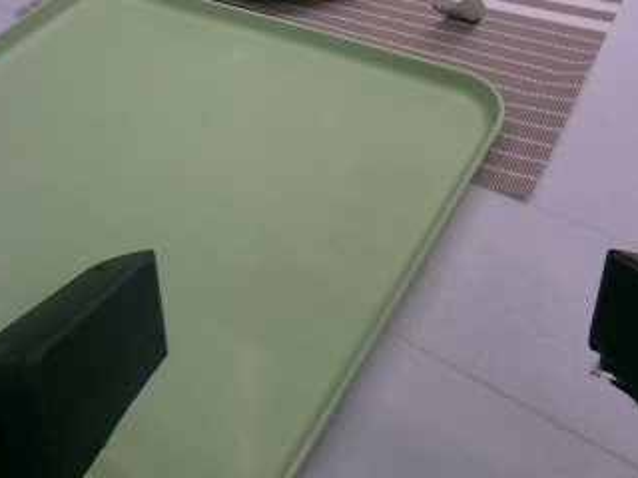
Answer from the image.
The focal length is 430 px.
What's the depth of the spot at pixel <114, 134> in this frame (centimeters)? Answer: roughly 28.3cm
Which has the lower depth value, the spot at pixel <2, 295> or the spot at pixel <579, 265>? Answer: the spot at pixel <579, 265>
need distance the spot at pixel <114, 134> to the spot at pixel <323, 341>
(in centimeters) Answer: roughly 19.8cm
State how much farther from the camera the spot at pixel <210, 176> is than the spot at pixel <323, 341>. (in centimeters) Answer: roughly 6.2cm
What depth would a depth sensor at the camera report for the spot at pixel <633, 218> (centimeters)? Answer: roughly 19.9cm
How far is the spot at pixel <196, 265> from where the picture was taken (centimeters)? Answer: roughly 21.9cm
